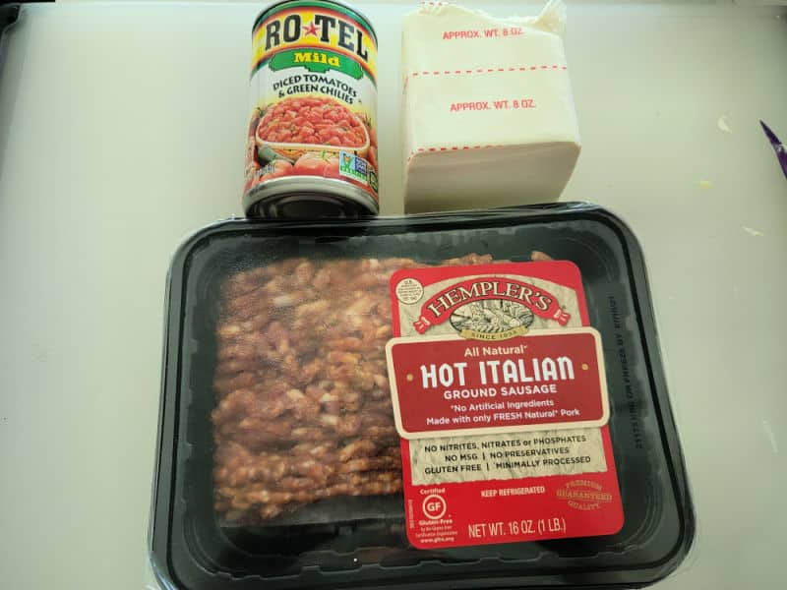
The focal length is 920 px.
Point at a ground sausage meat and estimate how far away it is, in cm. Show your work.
Location: (306, 385)
Endpoints: (273, 515), (335, 262)
Size in the image = sqrt((335 - 273)**2 + (515 - 262)**2) = 260 px
True size ~ 12.2 cm
Distance = focal length * true size / size in the image = 920 * 12.2 / 260 = 43.2 cm
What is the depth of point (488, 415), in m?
0.423
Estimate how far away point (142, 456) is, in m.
0.477
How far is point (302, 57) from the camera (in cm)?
44.4
